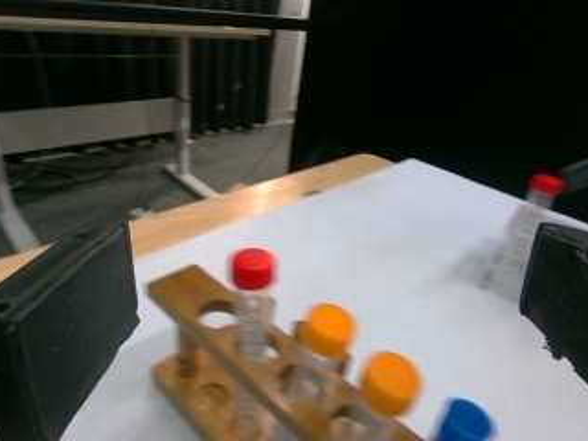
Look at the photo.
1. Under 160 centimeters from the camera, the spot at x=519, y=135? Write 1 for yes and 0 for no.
1
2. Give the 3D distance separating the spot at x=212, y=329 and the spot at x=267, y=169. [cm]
Roughly 202.0 centimeters.
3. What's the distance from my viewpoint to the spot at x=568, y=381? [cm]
It's about 31.9 centimeters away.
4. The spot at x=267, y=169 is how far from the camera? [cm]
Around 219.5 centimeters.
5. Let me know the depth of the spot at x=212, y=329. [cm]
The camera is 20.5 centimeters from the spot at x=212, y=329.
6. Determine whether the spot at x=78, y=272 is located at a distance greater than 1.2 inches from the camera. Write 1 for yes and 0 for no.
1
